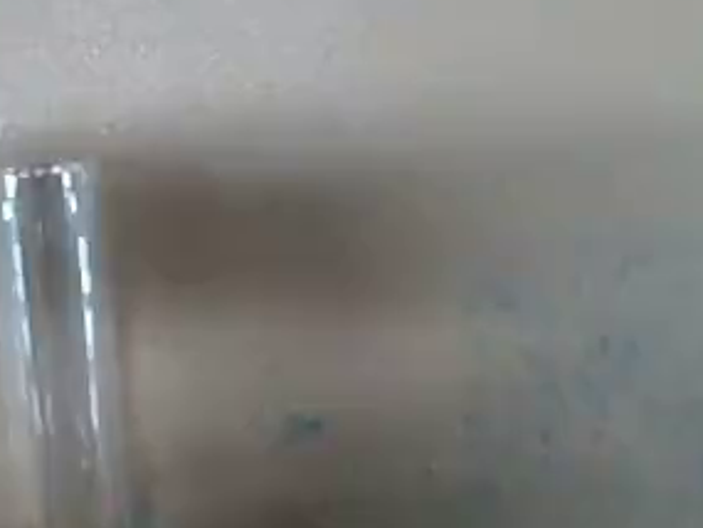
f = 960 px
How far away does the thermometer at pixel (65,442) sit from the point where this was shot? Round it. 6 inches.
Along the viewing direction, how far away is the point at (499,114)? Round it. 6 inches.
Would you say the point at (240,90) sits under 10 inches away from the camera? True or false? True.
Please report the distance between the lens and the point at (541,247). Round it. 6 inches.
